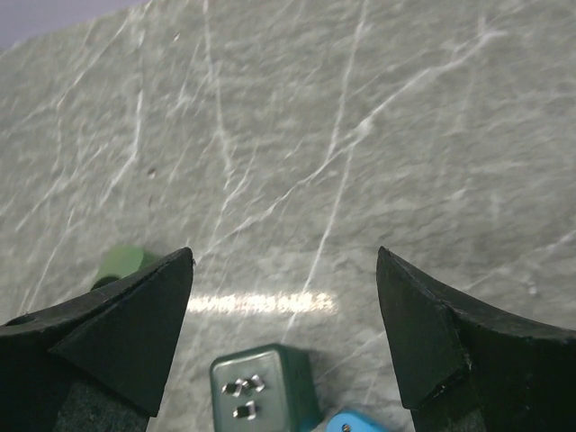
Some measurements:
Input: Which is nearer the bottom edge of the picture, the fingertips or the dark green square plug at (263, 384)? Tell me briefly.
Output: The dark green square plug at (263, 384) is nearer the bottom of the picture than the fingertips.
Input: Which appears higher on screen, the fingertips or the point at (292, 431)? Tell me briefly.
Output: In the image, the fingertips appear higher than the point at (292, 431).
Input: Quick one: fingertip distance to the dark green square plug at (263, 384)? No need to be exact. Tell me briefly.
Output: Something like 5 inches.
